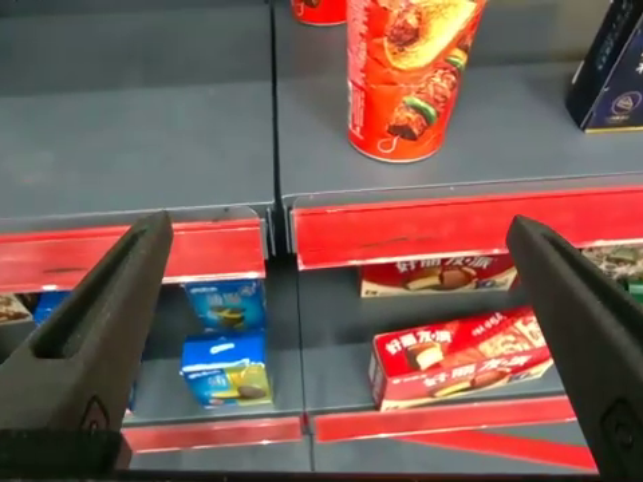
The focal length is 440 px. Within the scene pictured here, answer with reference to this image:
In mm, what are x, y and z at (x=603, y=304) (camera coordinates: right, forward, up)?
(58, 91, -13)

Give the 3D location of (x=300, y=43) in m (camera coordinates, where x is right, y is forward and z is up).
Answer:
(-0.018, 0.377, 0.171)

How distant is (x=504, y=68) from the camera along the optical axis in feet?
1.139

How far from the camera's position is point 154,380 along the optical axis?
1.962 feet

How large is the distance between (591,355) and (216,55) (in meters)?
0.369

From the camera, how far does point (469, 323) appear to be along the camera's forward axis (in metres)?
0.535

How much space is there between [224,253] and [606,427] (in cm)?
22.4

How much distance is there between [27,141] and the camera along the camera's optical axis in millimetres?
317

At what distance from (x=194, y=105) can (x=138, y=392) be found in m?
0.430

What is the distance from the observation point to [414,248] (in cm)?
28.2

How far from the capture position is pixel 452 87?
253 mm

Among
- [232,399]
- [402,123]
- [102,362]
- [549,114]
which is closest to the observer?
[102,362]

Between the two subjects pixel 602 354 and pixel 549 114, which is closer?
pixel 602 354

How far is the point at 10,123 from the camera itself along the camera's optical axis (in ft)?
1.084

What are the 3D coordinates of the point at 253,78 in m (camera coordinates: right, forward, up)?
(-0.055, 0.351, 0.131)

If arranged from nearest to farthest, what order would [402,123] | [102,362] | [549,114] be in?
[102,362] < [402,123] < [549,114]

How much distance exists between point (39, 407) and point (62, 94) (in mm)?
365

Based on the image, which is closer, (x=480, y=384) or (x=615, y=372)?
(x=615, y=372)

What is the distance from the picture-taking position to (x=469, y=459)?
813 mm

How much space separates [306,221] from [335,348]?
1.303 feet

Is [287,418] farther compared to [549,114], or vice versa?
[287,418]

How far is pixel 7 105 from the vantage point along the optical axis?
347 millimetres

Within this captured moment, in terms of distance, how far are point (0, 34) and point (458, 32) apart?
1.456 feet
